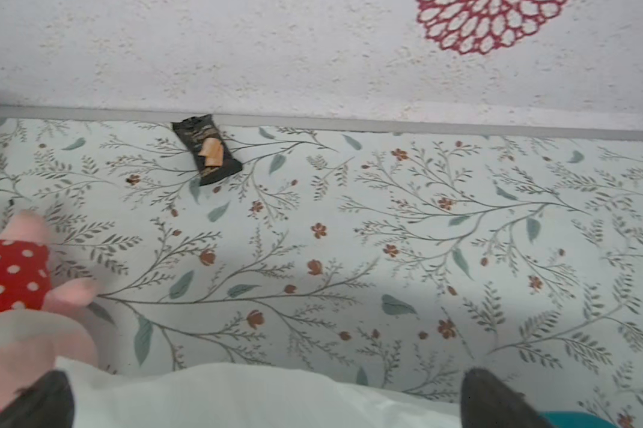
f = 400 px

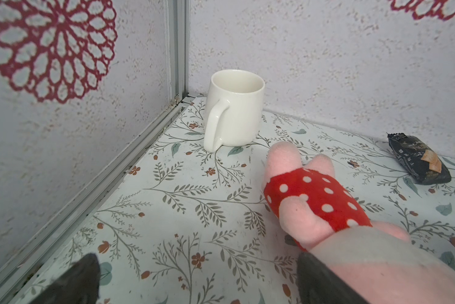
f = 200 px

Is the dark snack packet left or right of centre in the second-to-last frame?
left
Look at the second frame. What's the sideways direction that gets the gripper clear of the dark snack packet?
left
